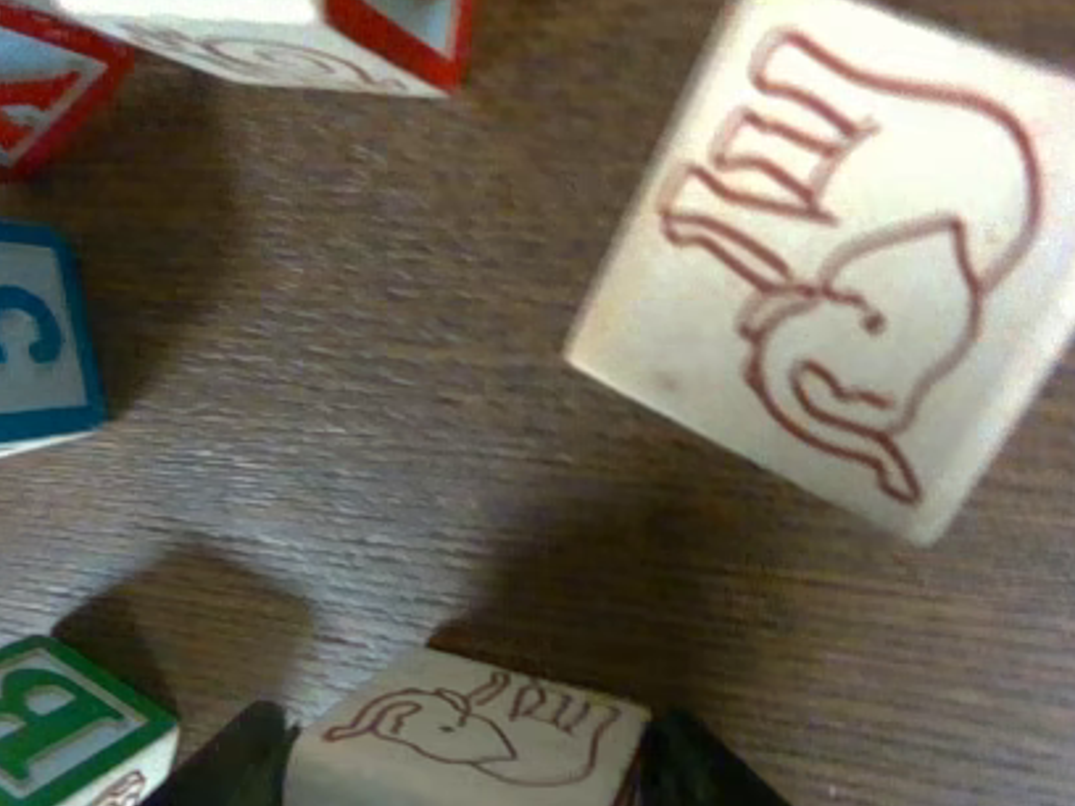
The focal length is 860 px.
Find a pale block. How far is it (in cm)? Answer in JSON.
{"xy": [907, 188], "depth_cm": 5.7}
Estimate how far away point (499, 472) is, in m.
0.103
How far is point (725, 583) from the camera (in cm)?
9.5
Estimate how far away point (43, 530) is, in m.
0.134
